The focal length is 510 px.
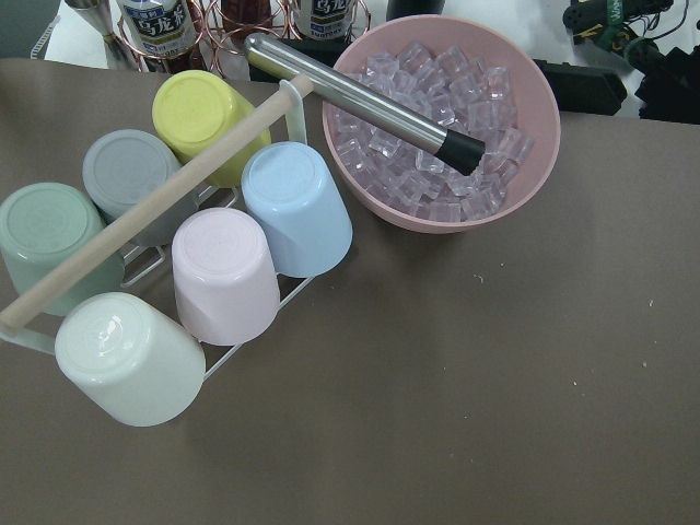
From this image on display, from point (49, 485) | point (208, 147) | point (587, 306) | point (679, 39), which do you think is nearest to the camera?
point (208, 147)

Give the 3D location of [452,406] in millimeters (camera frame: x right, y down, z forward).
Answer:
(89, 123, 444)

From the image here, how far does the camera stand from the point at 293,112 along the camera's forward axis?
0.339 meters

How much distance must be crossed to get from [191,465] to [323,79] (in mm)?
326

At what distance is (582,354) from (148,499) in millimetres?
393

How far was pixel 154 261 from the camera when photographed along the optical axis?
1.519 ft

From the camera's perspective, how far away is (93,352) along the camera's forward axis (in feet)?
0.924

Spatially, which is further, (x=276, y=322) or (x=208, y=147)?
(x=276, y=322)

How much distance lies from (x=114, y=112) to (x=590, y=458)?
1.793 feet

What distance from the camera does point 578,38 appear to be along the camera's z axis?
67.0cm

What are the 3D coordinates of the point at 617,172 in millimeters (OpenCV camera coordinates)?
(274, -96, 521)

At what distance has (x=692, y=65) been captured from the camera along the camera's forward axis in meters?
0.573

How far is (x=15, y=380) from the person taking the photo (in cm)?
42.5

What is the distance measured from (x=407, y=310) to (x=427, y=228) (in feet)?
0.302

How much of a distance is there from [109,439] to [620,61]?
0.741 meters

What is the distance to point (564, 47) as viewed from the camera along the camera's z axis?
682mm

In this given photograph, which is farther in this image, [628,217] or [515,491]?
[628,217]

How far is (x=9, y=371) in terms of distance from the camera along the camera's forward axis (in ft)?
1.400

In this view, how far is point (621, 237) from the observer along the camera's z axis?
19.71 inches

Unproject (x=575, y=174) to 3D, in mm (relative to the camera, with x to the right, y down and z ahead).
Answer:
(229, -93, 517)

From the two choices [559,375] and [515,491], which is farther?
[559,375]

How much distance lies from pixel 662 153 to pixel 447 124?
0.252m

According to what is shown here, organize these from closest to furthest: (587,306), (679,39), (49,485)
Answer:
1. (49,485)
2. (587,306)
3. (679,39)
